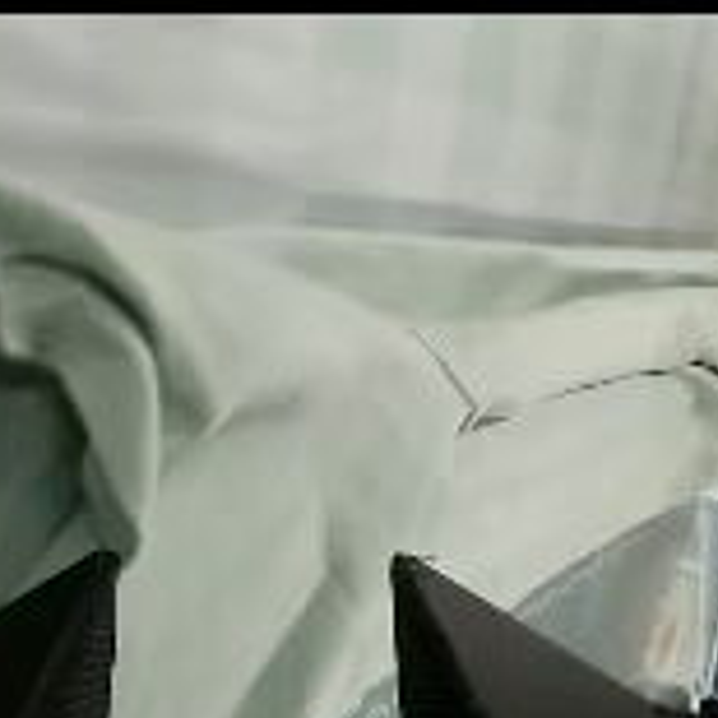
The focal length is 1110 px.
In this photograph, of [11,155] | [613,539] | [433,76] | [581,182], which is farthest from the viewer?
[613,539]

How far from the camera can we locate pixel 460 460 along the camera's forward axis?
39.2 cm

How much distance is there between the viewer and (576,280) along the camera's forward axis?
454 mm

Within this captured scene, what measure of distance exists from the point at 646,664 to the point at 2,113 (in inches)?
27.10

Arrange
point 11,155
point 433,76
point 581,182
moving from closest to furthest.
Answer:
point 11,155
point 433,76
point 581,182

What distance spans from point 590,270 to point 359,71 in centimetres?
20.1

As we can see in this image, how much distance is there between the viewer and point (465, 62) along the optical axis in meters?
0.339

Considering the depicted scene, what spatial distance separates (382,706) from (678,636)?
527mm

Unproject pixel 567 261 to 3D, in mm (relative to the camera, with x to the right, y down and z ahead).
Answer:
(80, -37, 440)

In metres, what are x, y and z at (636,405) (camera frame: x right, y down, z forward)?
(0.136, 0.023, 0.559)

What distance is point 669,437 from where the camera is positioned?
0.623m

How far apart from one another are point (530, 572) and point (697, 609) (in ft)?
1.516

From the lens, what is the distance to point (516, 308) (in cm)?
40.9

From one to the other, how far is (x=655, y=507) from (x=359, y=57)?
424 mm

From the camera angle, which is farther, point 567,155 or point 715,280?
point 715,280

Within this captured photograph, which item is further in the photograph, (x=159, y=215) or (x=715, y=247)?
(x=715, y=247)

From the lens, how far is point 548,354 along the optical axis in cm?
42.5

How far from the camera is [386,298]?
12.90 inches

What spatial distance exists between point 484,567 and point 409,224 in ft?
0.532

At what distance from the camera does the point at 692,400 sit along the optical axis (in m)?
0.649

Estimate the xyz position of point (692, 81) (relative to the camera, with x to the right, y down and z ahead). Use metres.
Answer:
(0.153, -0.127, 0.533)

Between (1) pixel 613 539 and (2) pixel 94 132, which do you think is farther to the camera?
(1) pixel 613 539

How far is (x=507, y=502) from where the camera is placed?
442 millimetres
